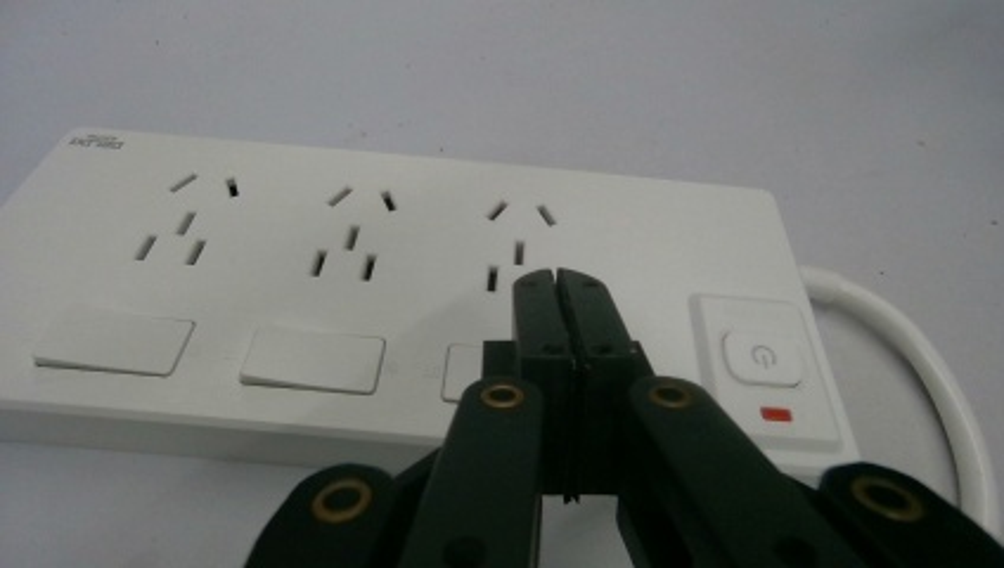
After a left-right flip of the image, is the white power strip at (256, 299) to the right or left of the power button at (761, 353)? right
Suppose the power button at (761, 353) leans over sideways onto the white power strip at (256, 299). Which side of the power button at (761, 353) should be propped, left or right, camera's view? left
